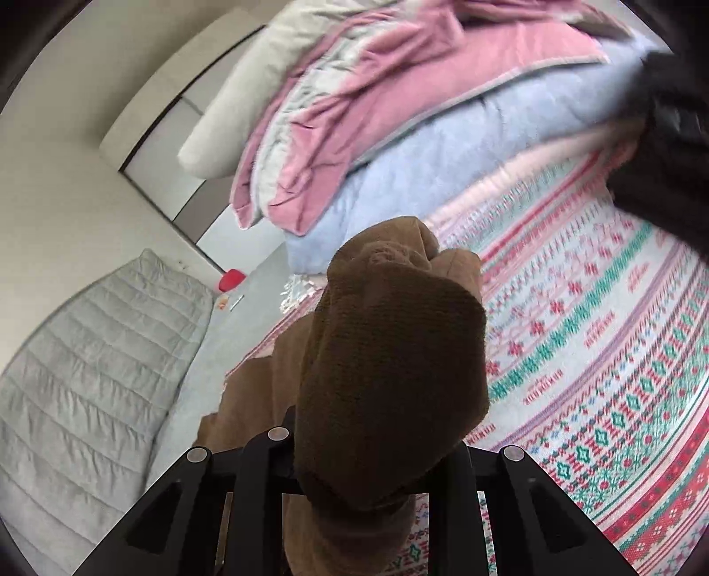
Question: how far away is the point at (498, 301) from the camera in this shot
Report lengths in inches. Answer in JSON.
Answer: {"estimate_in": 10.1}

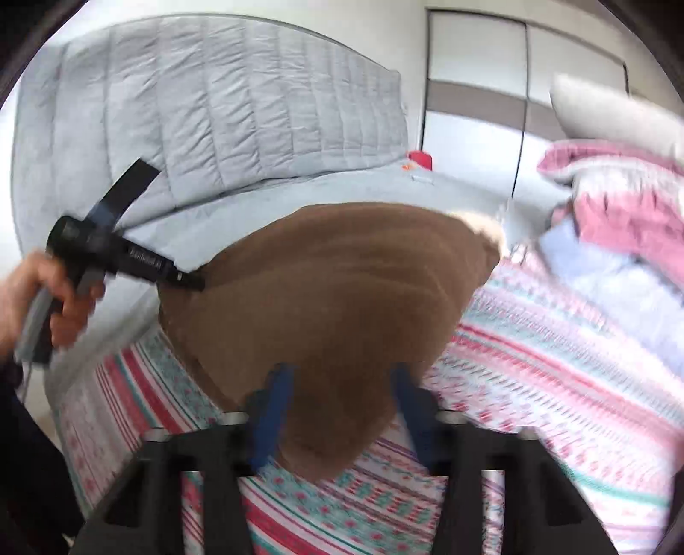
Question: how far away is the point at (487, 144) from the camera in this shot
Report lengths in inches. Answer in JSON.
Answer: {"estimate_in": 59.8}

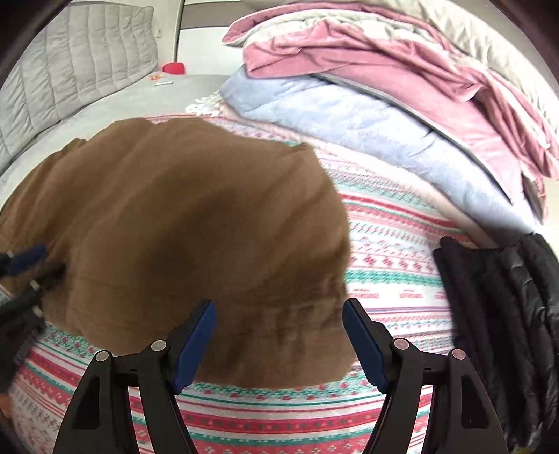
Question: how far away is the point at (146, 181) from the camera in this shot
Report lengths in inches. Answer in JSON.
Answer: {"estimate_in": 8.2}

